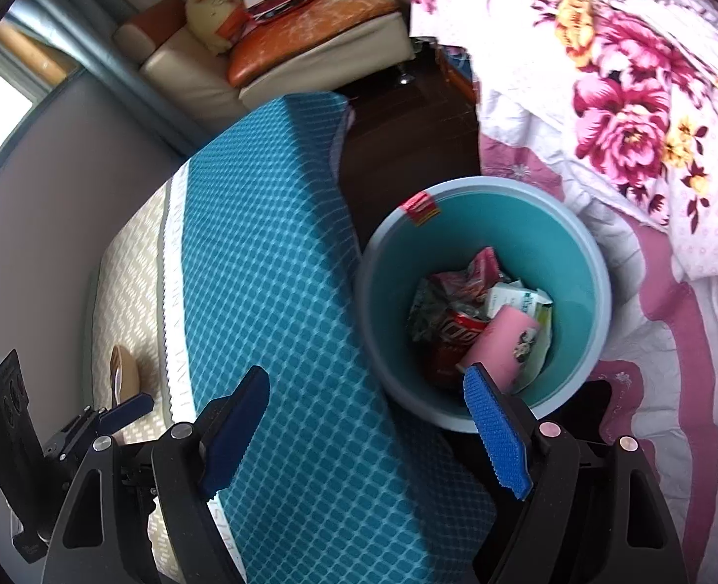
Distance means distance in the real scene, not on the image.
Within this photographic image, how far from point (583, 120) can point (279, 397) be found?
36.7cm

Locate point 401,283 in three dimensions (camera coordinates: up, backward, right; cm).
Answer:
(1.0, -35.1, 5.0)

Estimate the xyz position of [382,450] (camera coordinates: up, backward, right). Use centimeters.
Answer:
(-10.2, -17.8, 1.4)

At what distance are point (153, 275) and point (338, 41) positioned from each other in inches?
35.30

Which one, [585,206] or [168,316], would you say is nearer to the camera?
[585,206]

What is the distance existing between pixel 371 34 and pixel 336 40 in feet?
0.39

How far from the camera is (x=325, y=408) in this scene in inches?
7.95

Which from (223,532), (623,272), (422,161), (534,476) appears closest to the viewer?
(534,476)

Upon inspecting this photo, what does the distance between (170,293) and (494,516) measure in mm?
447

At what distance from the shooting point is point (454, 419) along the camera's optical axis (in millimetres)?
212

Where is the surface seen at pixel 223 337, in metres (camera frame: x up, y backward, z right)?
(-0.042, -0.260, -0.125)

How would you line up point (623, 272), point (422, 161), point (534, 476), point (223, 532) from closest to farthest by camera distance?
1. point (534, 476)
2. point (223, 532)
3. point (623, 272)
4. point (422, 161)

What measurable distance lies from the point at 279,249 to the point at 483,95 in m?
0.37

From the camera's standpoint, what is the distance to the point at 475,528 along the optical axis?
195 mm

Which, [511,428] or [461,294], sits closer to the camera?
[511,428]

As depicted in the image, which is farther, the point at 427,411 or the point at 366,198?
the point at 366,198

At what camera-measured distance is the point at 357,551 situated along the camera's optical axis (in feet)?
0.52

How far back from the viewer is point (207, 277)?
0.30 m

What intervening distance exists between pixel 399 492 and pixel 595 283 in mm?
226

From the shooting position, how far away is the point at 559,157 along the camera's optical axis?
0.32m

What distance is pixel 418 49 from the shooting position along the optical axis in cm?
91.1

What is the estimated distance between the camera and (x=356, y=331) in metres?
0.22

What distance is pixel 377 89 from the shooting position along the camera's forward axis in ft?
3.47
